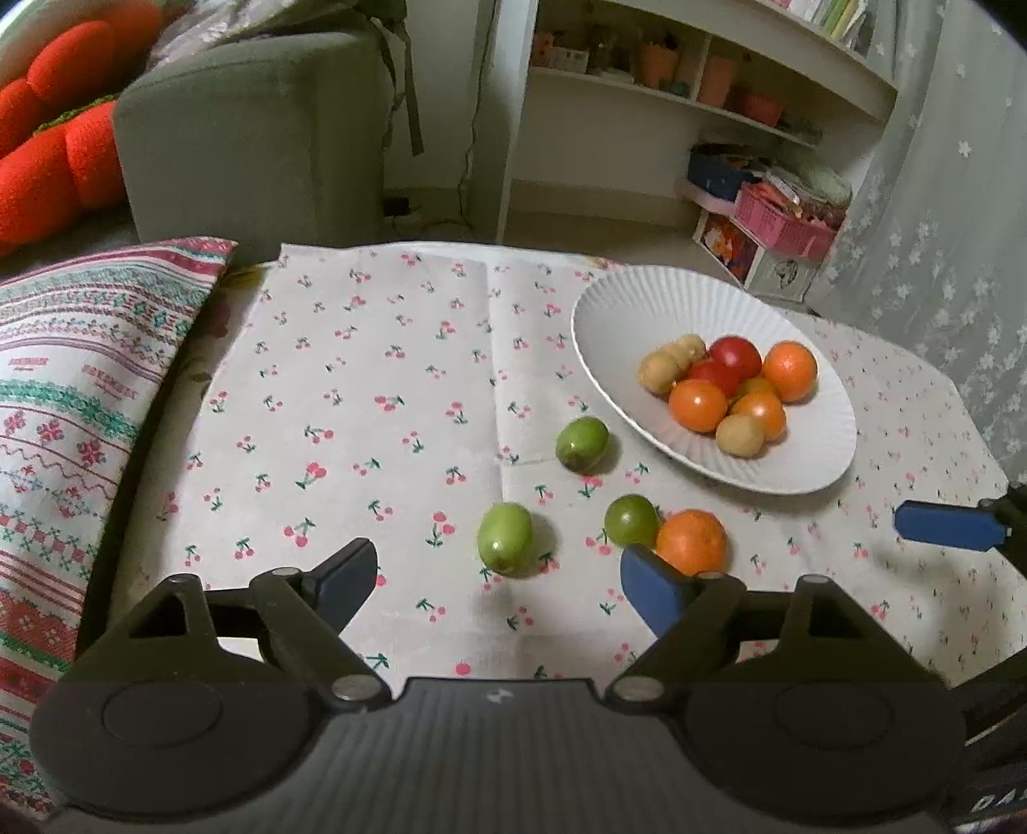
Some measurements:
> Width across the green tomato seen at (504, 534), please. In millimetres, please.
Approximately 25 mm.
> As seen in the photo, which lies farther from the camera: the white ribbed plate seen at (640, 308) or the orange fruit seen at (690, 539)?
The white ribbed plate is the farther one.
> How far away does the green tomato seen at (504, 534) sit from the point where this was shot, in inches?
Around 8.3 in.
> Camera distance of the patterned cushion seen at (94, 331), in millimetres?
The patterned cushion seen at (94, 331) sits about 212 mm away.
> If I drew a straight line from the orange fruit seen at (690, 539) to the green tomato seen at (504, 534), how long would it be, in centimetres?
About 8.8 cm, straight-line.
